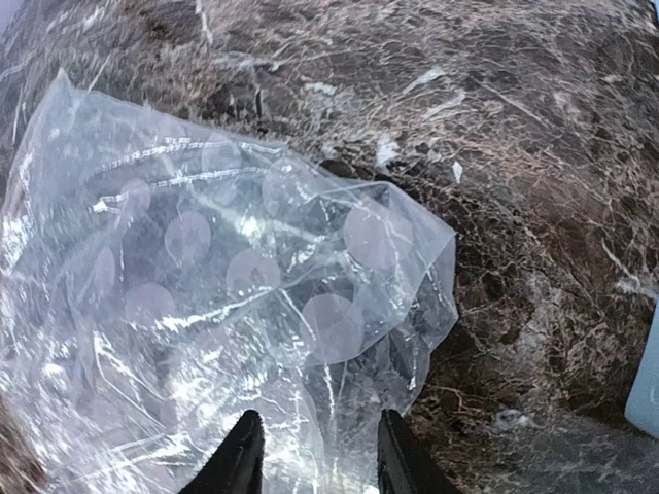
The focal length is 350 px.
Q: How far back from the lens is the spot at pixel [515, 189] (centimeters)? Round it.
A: Estimated at 13cm.
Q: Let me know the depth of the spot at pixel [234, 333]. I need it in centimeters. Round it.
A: That's 15cm.
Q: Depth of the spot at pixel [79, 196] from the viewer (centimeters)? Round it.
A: It's roughly 19cm from the lens.
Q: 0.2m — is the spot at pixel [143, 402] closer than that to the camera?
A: Yes.
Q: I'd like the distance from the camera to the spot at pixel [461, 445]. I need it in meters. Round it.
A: The depth is 0.11m.
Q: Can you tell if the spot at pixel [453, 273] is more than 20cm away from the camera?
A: No.
